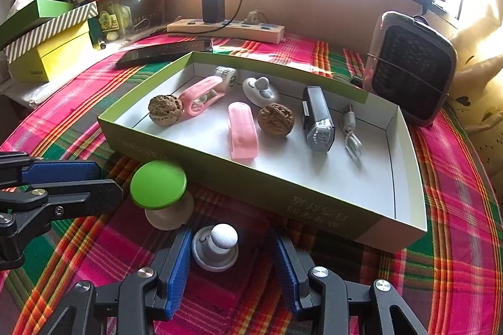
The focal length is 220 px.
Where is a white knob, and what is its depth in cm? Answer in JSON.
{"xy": [223, 238], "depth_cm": 9.8}
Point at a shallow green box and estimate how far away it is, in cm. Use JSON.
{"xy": [267, 193], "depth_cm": 12.1}
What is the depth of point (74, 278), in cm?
10.3
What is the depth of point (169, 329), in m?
0.092
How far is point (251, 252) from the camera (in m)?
0.121
